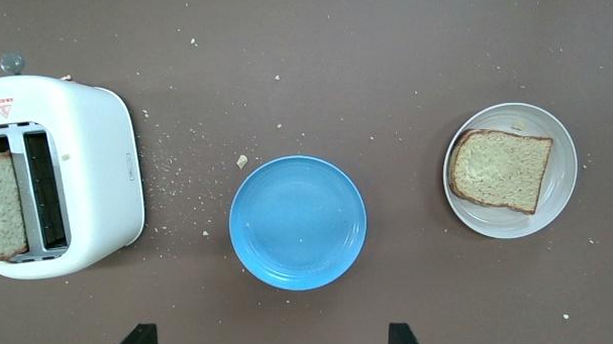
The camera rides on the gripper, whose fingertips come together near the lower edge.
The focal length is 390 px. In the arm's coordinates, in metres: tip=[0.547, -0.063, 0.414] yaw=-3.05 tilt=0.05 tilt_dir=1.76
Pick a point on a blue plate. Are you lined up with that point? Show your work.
Blue plate: pixel (297, 222)
Going straight down, the gripper lands at: (291, 187)
Error right in the picture ≈ 0.008 m
Error up in the picture ≈ -0.052 m
Picture right, in the arm's axes = (cos(yaw), sin(yaw)) = (cos(-3.05), sin(-3.05)) = (-0.996, -0.091)
Picture up, in the arm's axes = (-sin(yaw), cos(yaw)) = (0.091, -0.996)
Move = error right * picture right + error up * picture up = 0.008 * (-0.996, -0.091) + (-0.052) * (0.091, -0.996) = (-0.013, 0.051) m
Goal = tip + move = (0.547, -0.063) + (-0.013, 0.051) = (0.534, -0.012) m
Length of the move = sqrt((-0.013)^2 + 0.051^2) = 0.053 m
Lined up (within 0.02 m)? 0.053 >= 0.02, so no
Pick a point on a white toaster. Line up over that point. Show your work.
White toaster: pixel (66, 131)
Going straight down, the gripper lands at: (291, 187)
Error right in the picture ≈ -0.233 m
Error up in the picture ≈ 0.088 m
Picture right, in the arm's axes = (cos(yaw), sin(yaw)) = (cos(-3.05), sin(-3.05)) = (-0.996, -0.091)
Picture up, in the arm's axes = (-sin(yaw), cos(yaw)) = (0.091, -0.996)
Move = error right * picture right + error up * picture up = -0.233 * (-0.996, -0.091) + 0.088 * (0.091, -0.996) = (0.240, -0.066) m
Goal = tip + move = (0.547, -0.063) + (0.240, -0.066) = (0.787, -0.129) m
Length of the move = sqrt(0.240^2 + (-0.066)^2) = 0.249 m
Lined up already (within 0.02 m)? 0.249 >= 0.02, so no
